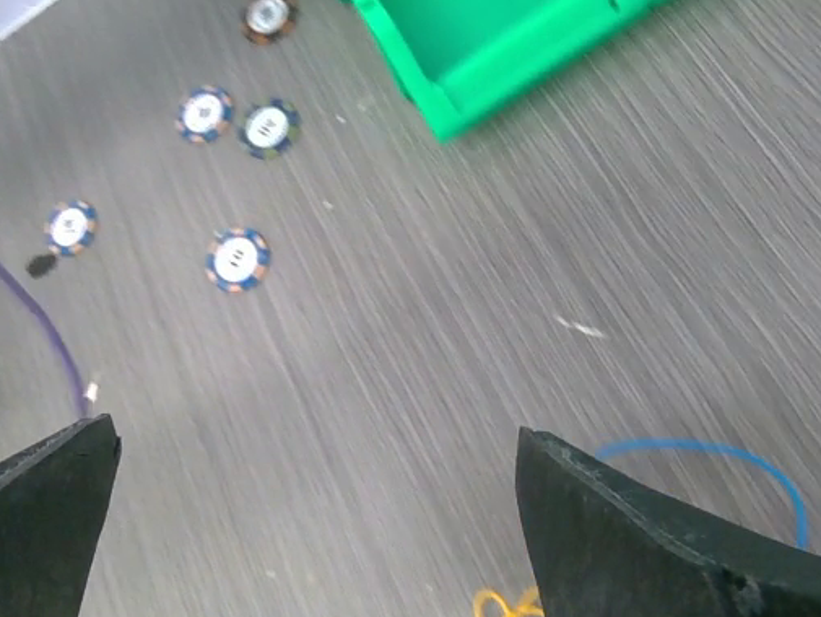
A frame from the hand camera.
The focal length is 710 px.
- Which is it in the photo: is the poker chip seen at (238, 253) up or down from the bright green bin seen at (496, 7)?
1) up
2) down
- 2
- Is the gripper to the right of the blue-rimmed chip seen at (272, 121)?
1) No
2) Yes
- 2
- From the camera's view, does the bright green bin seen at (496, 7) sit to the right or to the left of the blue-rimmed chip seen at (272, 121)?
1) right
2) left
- 1
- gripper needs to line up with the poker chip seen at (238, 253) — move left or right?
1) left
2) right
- 1
